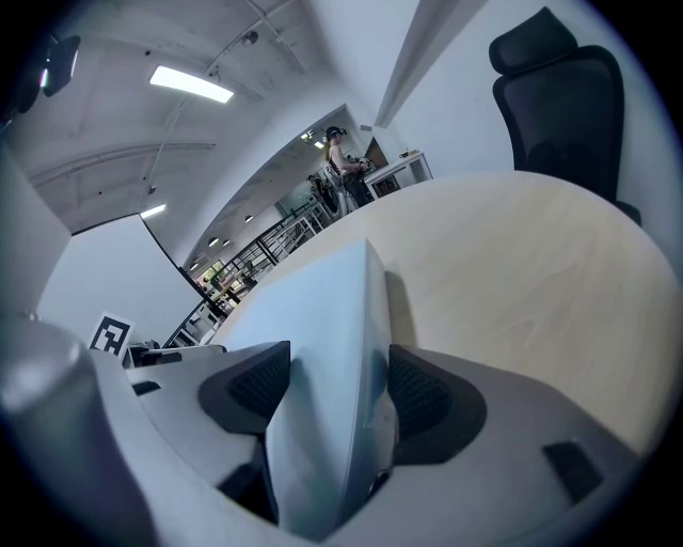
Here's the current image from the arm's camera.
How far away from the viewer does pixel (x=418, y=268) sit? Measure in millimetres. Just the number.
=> 202
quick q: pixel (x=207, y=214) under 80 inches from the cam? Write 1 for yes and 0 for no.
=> 0
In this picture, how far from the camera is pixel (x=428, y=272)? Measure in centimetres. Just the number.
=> 18.5
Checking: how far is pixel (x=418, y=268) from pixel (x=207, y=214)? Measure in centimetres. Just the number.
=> 499.6
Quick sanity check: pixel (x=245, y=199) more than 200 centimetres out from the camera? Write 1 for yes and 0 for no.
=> 1
